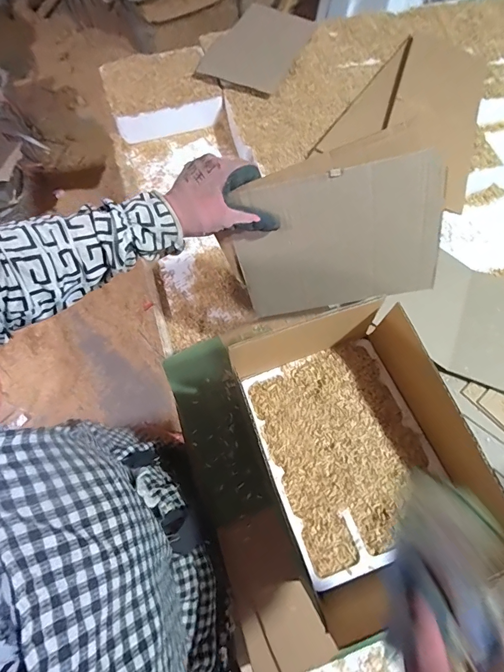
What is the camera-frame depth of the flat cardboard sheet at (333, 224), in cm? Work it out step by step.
Opposite edges: (221, 240), (444, 203)
Actual size parallel to the image plane ≈ 27.4 cm
Apparent size = √((444 − 221)² + (240 − 203)²) = 226 px
Focal length ≈ 380 px
Distance = focal length × actual size ÷ apparent size = 380 × 27.4 ÷ 226 = 46.1 cm
